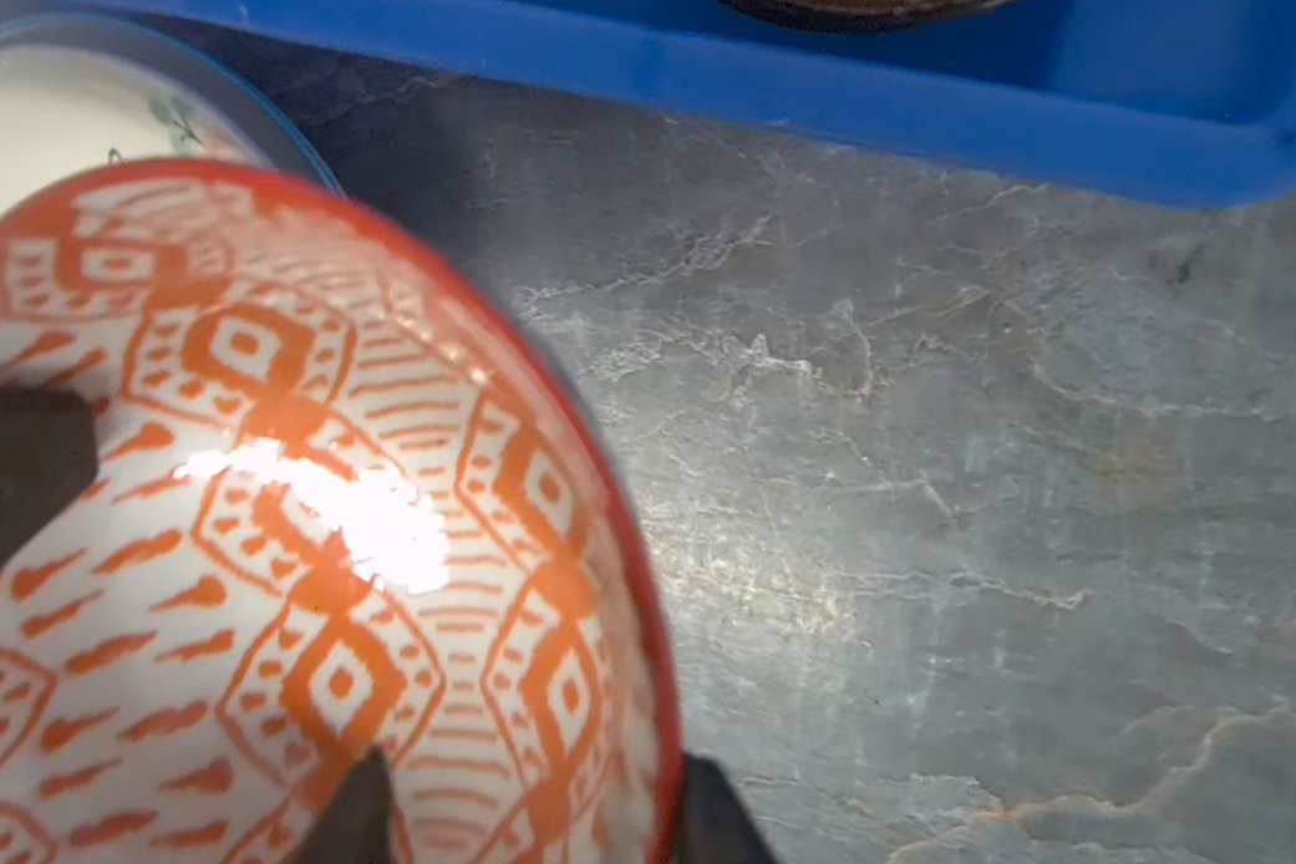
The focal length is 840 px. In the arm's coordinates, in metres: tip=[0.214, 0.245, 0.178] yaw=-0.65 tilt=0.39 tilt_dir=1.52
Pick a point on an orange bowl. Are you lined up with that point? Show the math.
Orange bowl: at (305, 593)
Spot straight below the gripper: (571, 657)
Gap right in the picture ≈ -0.053 m
Gap up in the picture ≈ -0.004 m
Picture right, in the arm's axes = (cos(yaw), sin(yaw)) = (cos(-0.65), sin(-0.65)) = (0.796, -0.605)
Picture up, in the arm's axes = (-sin(yaw), cos(yaw)) = (0.605, 0.796)
Move = gap right * picture right + gap up * picture up = -0.053 * (0.796, -0.605) + (-0.004) * (0.605, 0.796) = (-0.045, 0.029) m
Target = tip + move = (0.214, 0.245) + (-0.045, 0.029) = (0.169, 0.274) m
Length of the move = sqrt((-0.045)^2 + 0.029^2) = 0.054 m
Lined up (within 0.02 m)? 0.054 >= 0.02, so no
